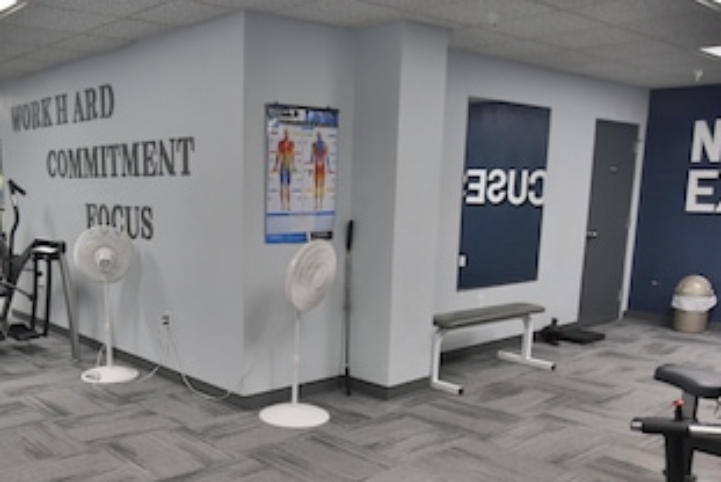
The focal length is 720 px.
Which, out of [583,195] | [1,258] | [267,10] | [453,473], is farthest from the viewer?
[583,195]

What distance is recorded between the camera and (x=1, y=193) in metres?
9.66

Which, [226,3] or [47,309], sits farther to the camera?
[47,309]

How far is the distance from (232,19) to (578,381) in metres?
3.68

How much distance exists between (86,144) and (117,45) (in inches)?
38.7

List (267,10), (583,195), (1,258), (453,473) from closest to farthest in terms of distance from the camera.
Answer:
(453,473)
(267,10)
(1,258)
(583,195)

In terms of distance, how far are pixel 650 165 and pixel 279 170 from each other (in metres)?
5.08

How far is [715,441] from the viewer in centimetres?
320

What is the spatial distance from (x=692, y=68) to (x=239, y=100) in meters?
4.19

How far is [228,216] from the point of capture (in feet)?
15.1

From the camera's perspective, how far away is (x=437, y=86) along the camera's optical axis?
5077 mm

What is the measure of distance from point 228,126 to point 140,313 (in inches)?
71.1

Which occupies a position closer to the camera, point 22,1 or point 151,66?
point 22,1

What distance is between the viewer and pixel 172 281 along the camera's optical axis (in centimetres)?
511

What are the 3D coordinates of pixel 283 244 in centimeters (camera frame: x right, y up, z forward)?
(-52, -3, 474)

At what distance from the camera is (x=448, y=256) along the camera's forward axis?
6.05m

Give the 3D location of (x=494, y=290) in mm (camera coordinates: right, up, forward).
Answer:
(1138, -460, 6531)

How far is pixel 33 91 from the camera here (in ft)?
21.8

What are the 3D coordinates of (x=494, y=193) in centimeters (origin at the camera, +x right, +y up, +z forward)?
(109, 37, 642)

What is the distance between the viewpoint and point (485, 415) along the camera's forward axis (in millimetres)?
4736

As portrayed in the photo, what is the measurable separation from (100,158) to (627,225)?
555 cm

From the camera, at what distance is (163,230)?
5.16 meters

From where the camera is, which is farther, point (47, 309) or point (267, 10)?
point (47, 309)
